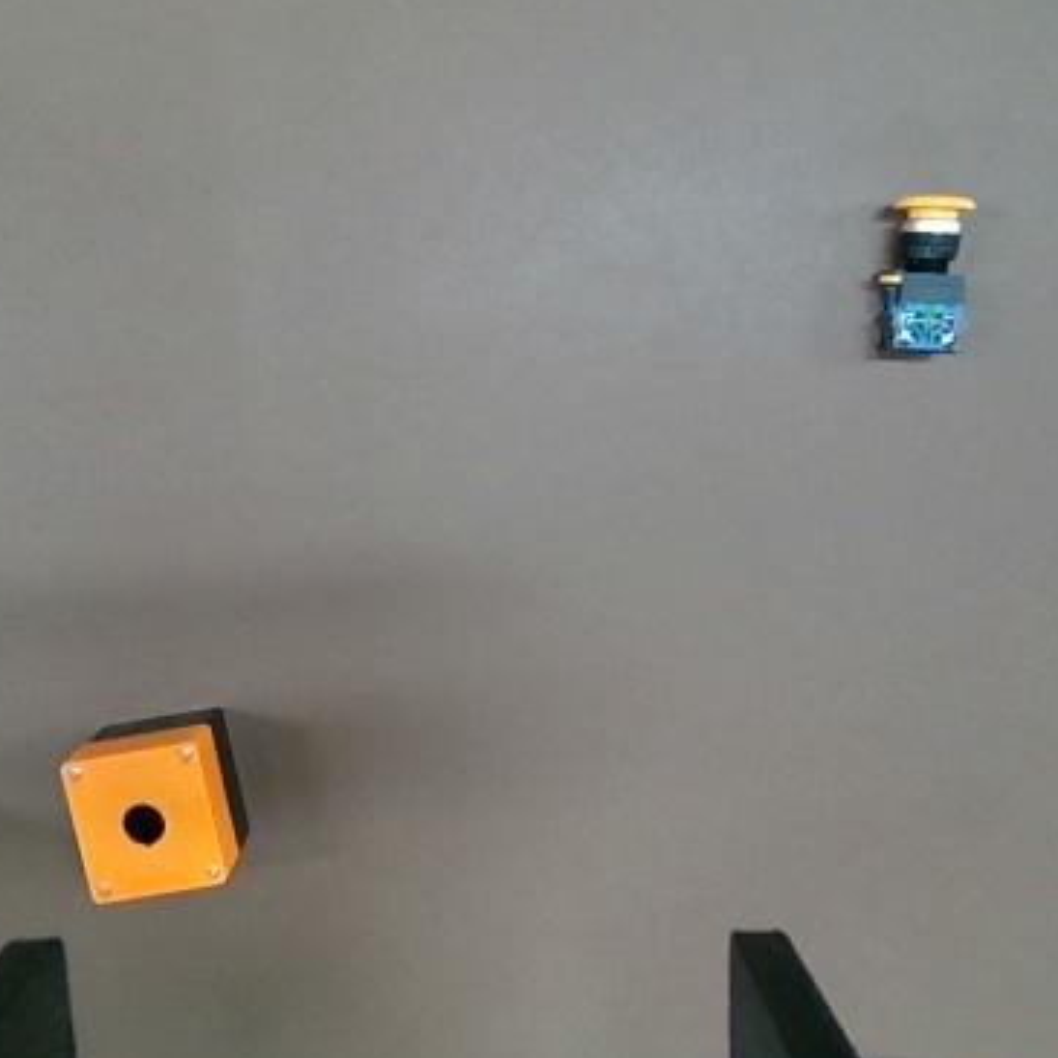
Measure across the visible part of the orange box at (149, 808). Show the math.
True size ≈ 8.5 cm
Opposite edges: (73, 824), (238, 791)
Size in the image = sqrt((238 - 73)^2 + (824 - 791)^2) = 168 px
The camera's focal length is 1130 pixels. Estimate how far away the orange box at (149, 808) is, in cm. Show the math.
Distance = focal length * true size / size in the image = 1130 * 8.5 / 168 = 57.2 cm
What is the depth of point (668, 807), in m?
0.63
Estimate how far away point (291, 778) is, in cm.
63.2
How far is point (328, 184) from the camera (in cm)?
58.3
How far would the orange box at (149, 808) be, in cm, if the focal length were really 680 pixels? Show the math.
Distance = focal length * true size / size in the image = 680 * 8.5 / 168 = 34.4 cm
